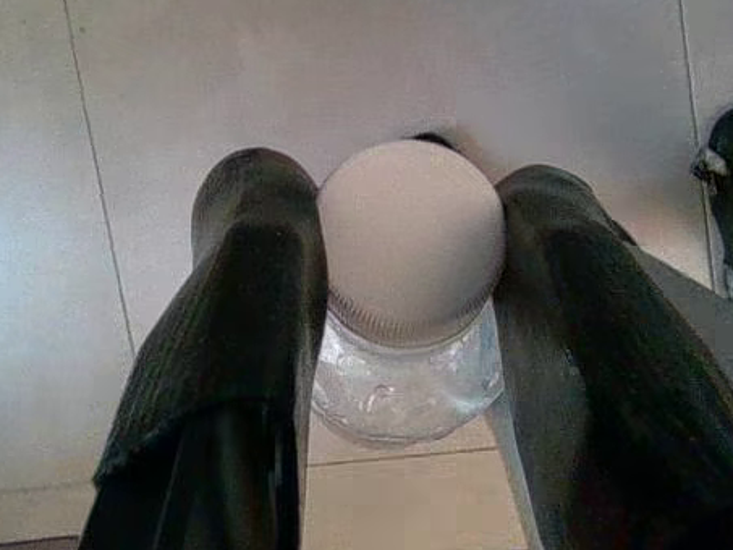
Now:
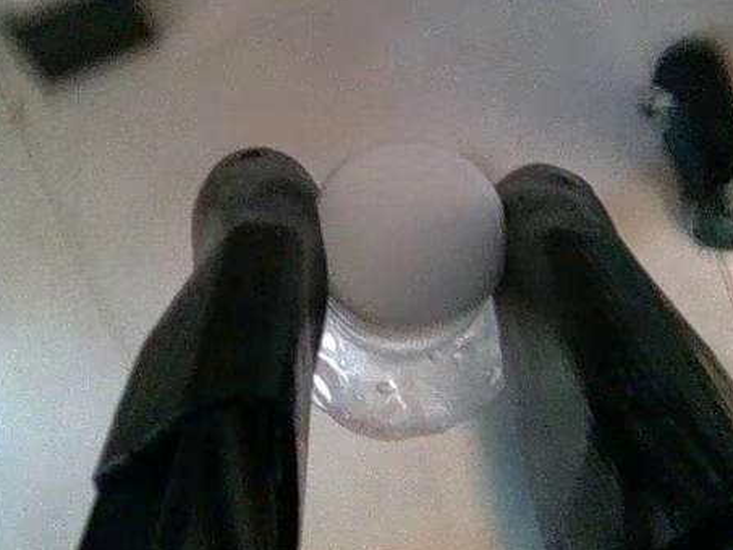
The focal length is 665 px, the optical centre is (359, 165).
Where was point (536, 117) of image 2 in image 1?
[547, 24]
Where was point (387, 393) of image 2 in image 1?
moved
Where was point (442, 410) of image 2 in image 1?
moved
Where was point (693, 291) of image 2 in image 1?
[675, 234]
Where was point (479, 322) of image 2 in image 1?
moved
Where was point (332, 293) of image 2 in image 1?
on the gripper
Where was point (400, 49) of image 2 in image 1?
out of view
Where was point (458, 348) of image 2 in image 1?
moved
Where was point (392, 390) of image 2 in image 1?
moved
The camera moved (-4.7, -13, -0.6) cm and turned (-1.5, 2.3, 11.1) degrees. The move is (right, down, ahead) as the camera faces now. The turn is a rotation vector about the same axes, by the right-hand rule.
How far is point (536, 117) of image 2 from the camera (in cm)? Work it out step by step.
Match in image 1: (547, 24)
Lens distortion: small
Corrected for the turn = (547, 24) rotated by (1.5, -2.3, -11.1) degrees = (488, -24)
Parallax in y = -24 - 117 = -141 px
Pixels from centre = -24 - 165 = -189 px
Depth = (focal length · move down - pixels from centre · move ahead) / parallax = (665 · (-13) - (-189) · (-0.6)) / (-141) = (-8645 - 113.4) / (-141) = -8758.4 / (-141) = 62.1 cm
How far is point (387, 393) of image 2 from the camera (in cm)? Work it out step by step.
Match in image 1: it moved, so can't triangulate
Depth by eye ≈ 10.9 cm
